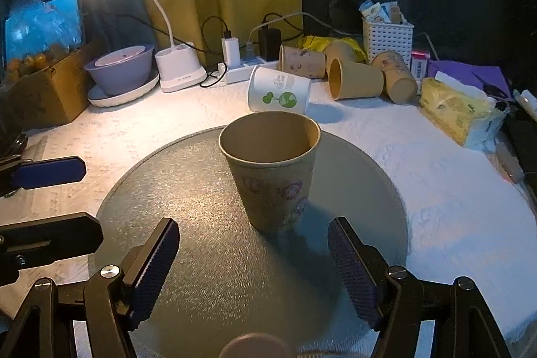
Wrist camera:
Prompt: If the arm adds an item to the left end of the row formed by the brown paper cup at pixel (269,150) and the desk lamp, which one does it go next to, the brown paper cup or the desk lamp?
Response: the desk lamp

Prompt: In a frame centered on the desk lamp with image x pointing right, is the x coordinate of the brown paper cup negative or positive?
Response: positive

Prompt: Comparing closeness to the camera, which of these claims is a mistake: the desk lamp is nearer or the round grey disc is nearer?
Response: the desk lamp is nearer

